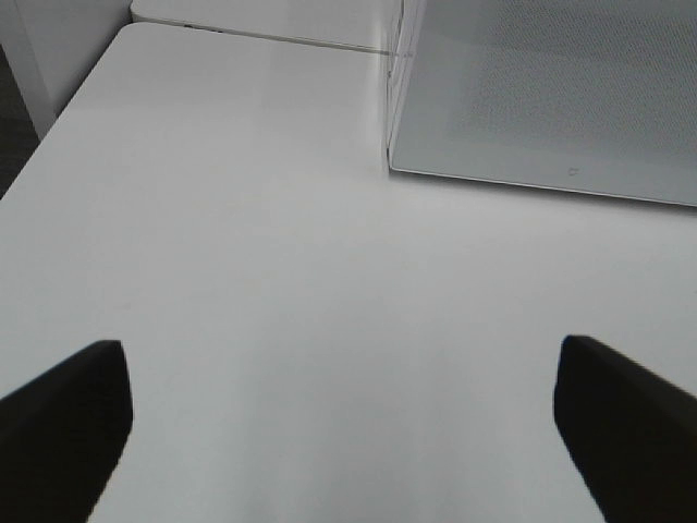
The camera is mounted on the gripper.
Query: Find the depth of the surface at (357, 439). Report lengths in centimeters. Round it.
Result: Somewhere near 35 centimeters.
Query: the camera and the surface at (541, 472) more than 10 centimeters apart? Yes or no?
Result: Yes.
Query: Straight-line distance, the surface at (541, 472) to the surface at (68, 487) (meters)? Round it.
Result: About 0.33 meters apart.
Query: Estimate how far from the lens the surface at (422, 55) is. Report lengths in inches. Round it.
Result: The camera is 16 inches from the surface at (422, 55).
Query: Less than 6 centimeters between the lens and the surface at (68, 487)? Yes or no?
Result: No.
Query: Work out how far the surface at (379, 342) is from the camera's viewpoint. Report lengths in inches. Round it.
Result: Roughly 16 inches from the viewpoint.
